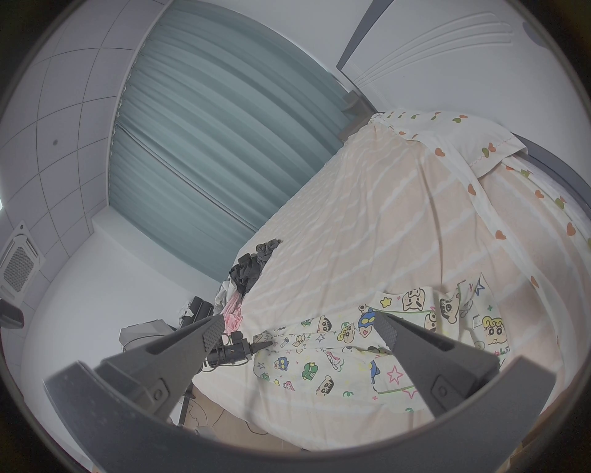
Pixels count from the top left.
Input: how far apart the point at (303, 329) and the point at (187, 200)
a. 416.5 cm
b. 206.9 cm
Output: b
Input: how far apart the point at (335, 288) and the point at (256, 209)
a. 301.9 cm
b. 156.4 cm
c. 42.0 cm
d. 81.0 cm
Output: b
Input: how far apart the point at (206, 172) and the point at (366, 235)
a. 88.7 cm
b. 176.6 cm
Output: b
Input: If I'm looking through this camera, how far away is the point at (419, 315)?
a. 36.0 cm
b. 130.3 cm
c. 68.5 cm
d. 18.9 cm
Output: d
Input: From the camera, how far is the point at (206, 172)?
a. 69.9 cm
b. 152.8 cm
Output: b
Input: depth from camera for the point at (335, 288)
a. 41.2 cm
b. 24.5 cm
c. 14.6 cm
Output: a
